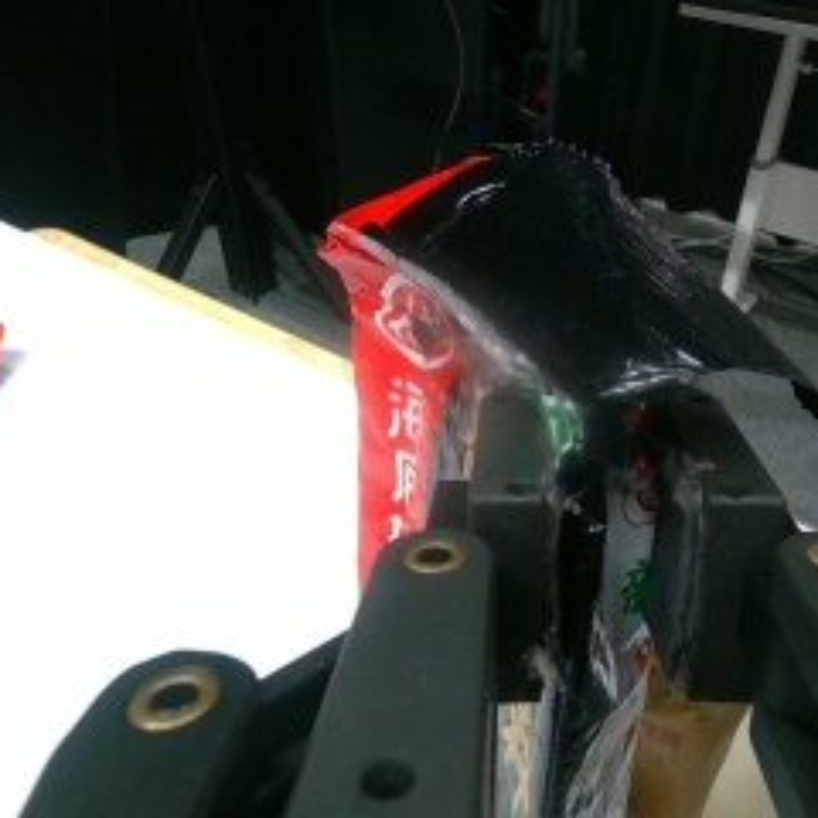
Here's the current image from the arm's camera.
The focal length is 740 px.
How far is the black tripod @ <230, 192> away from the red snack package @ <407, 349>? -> About 161.3 centimeters.
